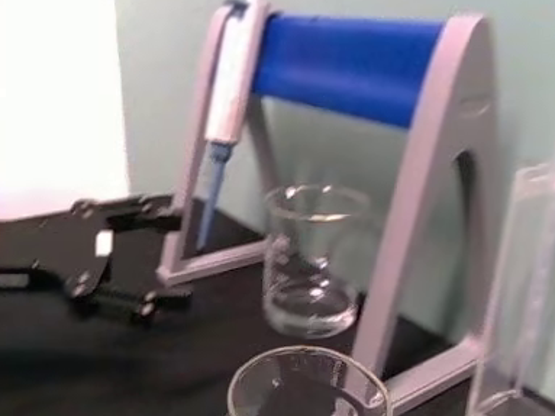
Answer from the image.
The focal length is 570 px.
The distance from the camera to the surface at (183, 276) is 0.596 m.
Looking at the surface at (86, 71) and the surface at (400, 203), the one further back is the surface at (86, 71).
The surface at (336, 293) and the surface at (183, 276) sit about 0.177 m from each other.
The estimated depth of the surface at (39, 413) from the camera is 0.394 m.
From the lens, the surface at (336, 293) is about 0.503 m away.
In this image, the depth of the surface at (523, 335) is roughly 0.387 m.
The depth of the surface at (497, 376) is 0.401 m.
